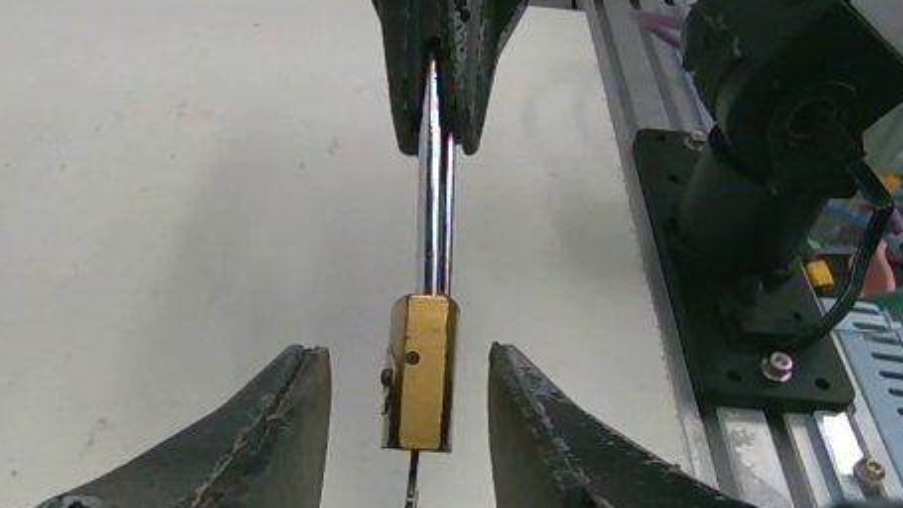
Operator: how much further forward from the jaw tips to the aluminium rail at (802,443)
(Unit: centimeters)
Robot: 7.4 centimeters
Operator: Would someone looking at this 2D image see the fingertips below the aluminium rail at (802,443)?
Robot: No
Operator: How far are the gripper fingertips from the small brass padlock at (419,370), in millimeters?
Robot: 20 millimeters
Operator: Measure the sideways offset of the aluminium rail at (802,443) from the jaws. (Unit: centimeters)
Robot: Right 16.8 centimeters
